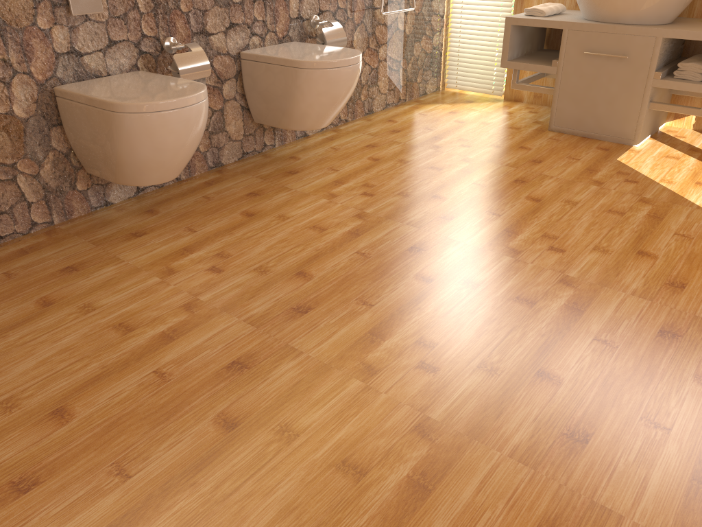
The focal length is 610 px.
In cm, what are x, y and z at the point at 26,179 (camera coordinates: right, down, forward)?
(-117, -30, 219)

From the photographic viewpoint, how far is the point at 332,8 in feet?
10.3

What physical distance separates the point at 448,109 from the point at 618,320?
7.74 ft

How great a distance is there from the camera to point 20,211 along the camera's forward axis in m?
2.20

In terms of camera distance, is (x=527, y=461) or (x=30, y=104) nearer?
(x=527, y=461)

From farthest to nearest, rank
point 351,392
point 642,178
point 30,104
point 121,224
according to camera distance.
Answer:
point 642,178
point 121,224
point 30,104
point 351,392

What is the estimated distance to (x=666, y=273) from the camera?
198cm

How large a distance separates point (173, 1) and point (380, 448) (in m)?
1.98

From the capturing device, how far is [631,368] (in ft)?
5.09

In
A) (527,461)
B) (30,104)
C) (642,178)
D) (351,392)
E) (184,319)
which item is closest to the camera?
(527,461)

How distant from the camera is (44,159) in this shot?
2216 mm

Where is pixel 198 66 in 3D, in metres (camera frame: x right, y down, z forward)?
(-0.61, -0.79, 2.43)

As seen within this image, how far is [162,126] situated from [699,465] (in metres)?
1.76

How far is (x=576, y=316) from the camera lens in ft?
5.78

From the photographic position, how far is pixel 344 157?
302cm

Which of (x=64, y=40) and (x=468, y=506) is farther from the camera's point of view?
(x=64, y=40)

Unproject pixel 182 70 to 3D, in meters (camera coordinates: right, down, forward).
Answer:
(-0.66, -0.76, 2.38)

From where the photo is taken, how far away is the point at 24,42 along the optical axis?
2.05 meters

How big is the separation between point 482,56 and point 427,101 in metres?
0.47

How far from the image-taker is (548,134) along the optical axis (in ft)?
10.9

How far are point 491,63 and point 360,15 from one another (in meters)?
1.08

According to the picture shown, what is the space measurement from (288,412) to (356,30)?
252 cm

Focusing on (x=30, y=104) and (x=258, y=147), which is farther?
(x=258, y=147)
